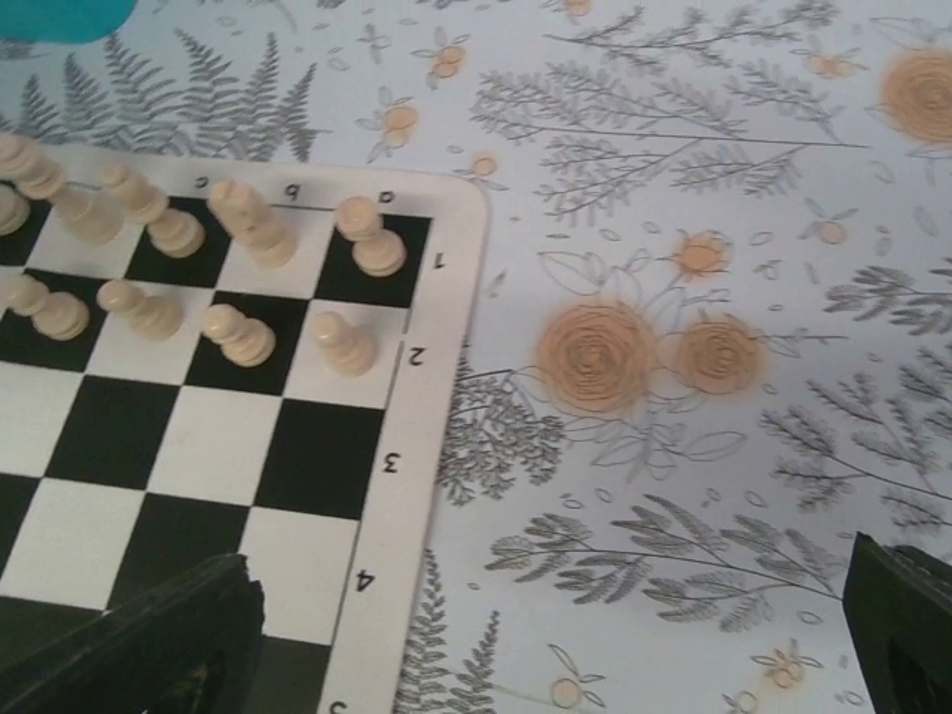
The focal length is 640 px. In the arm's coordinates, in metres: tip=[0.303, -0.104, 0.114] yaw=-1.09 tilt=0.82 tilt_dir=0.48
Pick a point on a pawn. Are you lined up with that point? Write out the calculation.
Pawn: at (149, 311)
Going straight down, the gripper lands at: (569, 602)
Offset right in the image ≈ -0.144 m
Offset up in the image ≈ 0.092 m
Image right, in the arm's axes = (cos(yaw), sin(yaw)) = (cos(-1.09), sin(-1.09)) = (0.462, -0.887)
Image up, in the arm's axes = (-sin(yaw), cos(yaw)) = (0.887, 0.462)
Move = offset right * image right + offset up * image up = -0.144 * (0.462, -0.887) + 0.092 * (0.887, 0.462) = (0.015, 0.170) m
Goal = tip + move = (0.303, -0.104) + (0.015, 0.170) = (0.318, 0.066) m
Length of the move = sqrt(0.015^2 + 0.170^2) = 0.171 m
Lined up (within 0.02 m)? 0.171 >= 0.02, so no
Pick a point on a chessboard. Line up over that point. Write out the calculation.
Chessboard: at (136, 449)
Going straight down, the gripper lands at: (569, 602)
Offset right in the image ≈ -0.147 m
Offset up in the image ≈ 0.047 m
Image right, in the arm's axes = (cos(yaw), sin(yaw)) = (cos(-1.09), sin(-1.09)) = (0.462, -0.887)
Image up, in the arm's axes = (-sin(yaw), cos(yaw)) = (0.887, 0.462)
Move = offset right * image right + offset up * image up = -0.147 * (0.462, -0.887) + 0.047 * (0.887, 0.462) = (-0.026, 0.152) m
Goal = tip + move = (0.303, -0.104) + (-0.026, 0.152) = (0.277, 0.048) m
Length of the move = sqrt((-0.026)^2 + 0.152^2) = 0.154 m
Lined up already (within 0.02 m)? 0.154 >= 0.02, so no
